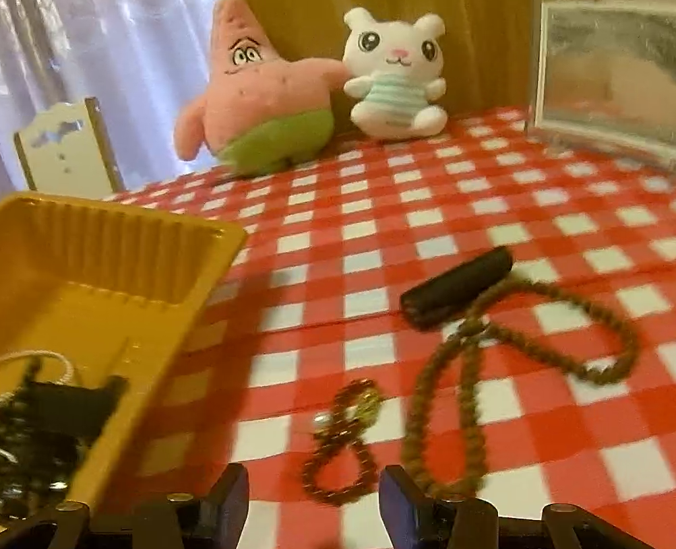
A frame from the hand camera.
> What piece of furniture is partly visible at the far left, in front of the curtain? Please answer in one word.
Chair
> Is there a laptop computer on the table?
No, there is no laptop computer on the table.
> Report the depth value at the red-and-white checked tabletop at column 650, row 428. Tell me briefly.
It's 7 in away.
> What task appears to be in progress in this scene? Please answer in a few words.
Sorting beaded jewellery
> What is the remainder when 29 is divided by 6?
The remainder when 29 is divided by 6 is 5.
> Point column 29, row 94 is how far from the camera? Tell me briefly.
Around 57 in.
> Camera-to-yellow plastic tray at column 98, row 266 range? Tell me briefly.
Somewhere near 14 in.
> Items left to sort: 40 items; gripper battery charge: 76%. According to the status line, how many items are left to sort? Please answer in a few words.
40 items
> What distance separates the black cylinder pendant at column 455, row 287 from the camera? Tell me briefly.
Roughly 11 in from the viewpoint.
